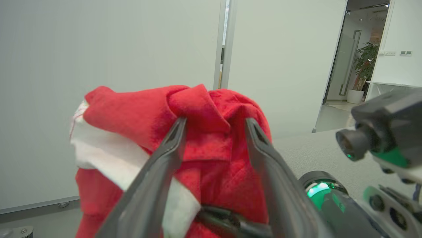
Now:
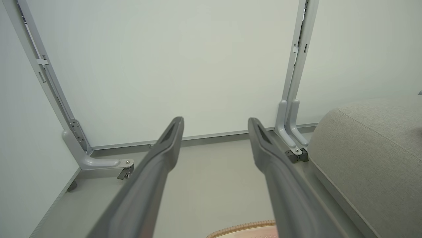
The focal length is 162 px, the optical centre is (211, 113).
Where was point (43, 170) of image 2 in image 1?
out of view
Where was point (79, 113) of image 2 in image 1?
out of view
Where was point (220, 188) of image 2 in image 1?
out of view
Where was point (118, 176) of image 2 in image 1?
out of view
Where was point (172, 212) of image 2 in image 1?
out of view
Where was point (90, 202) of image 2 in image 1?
out of view
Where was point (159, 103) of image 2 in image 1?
[74, 153]
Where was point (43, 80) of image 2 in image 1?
out of view
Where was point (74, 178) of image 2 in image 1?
out of view
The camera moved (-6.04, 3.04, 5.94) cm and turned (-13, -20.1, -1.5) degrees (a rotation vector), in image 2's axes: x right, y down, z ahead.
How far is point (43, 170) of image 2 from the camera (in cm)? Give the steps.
Same point in image 1: out of view, so can't triangulate
Depth by eye ~ 48.3 cm
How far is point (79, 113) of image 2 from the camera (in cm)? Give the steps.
Same point in image 1: out of view, so can't triangulate
Depth by eye ~ 67.7 cm
